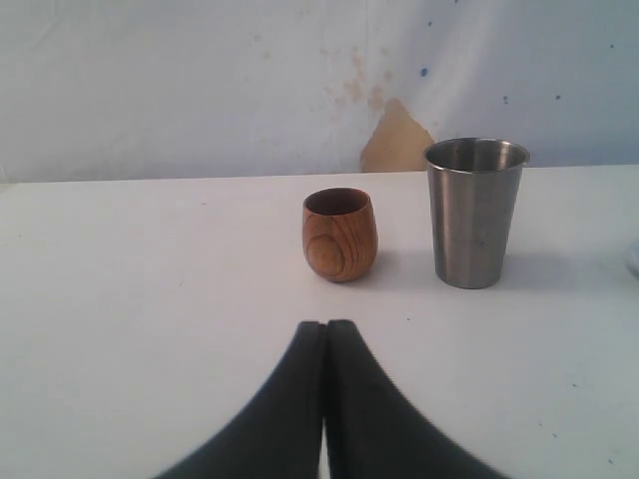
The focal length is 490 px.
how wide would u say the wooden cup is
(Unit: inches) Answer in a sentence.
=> For the wooden cup, the width is 2.8 in.
